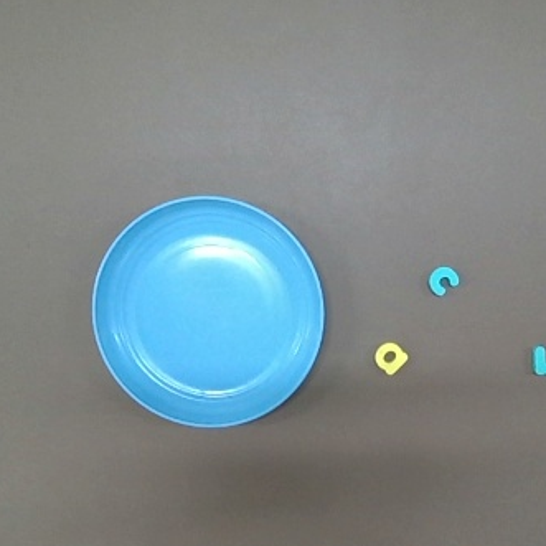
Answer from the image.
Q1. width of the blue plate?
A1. Approximately 19.9 centimetres

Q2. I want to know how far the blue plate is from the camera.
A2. Approximately 55.9 centimetres

